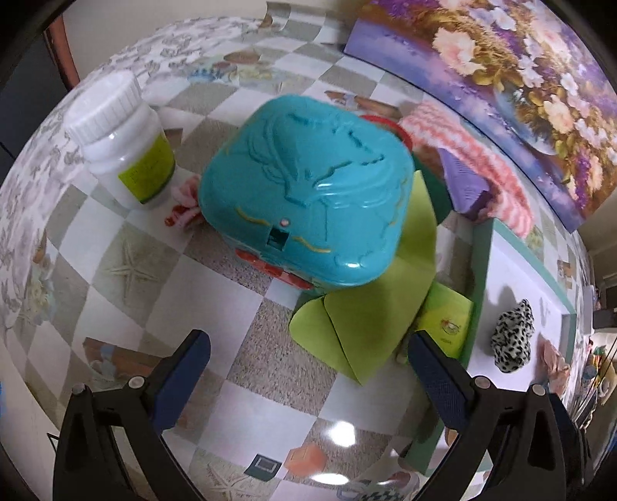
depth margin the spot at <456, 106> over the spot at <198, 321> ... 0.108m.
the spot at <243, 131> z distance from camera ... 0.083m.
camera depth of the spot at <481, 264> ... 0.163m.
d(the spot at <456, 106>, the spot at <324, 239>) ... 0.369m.
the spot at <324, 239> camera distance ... 0.077m.
